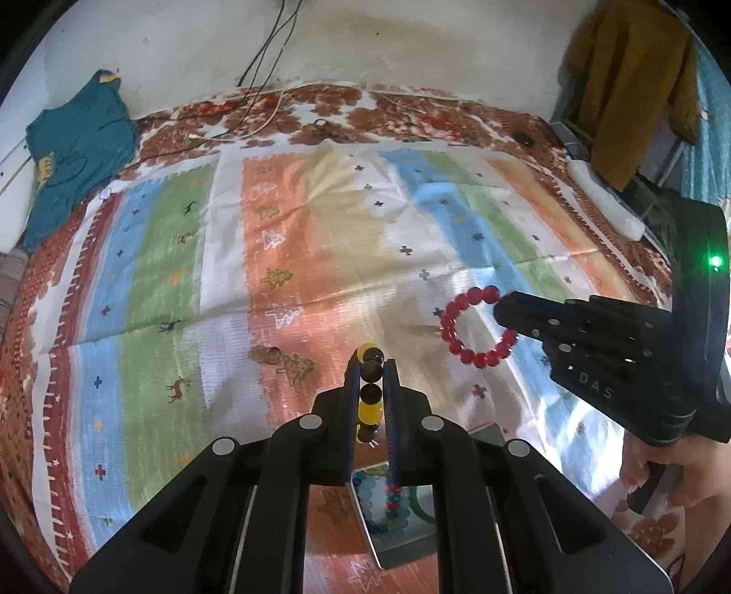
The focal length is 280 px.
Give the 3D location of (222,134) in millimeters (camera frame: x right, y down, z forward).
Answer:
(-375, -423, 548)

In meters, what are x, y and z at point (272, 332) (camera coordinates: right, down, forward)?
(-0.109, 0.035, 0.299)

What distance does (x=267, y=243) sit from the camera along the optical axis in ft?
1.24

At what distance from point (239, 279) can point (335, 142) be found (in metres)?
0.43

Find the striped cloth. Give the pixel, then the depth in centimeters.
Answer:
(320, 220), 42.1 centimeters

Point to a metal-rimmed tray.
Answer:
[407,555]

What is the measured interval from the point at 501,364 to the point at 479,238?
230mm

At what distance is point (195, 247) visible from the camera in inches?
13.73

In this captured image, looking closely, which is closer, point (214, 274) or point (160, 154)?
point (214, 274)

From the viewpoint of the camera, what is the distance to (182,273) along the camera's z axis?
12.59 inches

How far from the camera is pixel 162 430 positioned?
209 millimetres

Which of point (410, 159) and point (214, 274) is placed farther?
point (410, 159)

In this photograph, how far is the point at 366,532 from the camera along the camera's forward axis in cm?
15.3

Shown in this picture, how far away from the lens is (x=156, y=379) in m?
0.24

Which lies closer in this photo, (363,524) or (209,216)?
(363,524)

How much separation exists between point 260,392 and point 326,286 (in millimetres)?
152

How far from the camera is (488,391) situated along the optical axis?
299mm

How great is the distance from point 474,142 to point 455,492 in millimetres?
943

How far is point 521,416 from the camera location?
0.27 meters

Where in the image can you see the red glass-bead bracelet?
(475, 327)
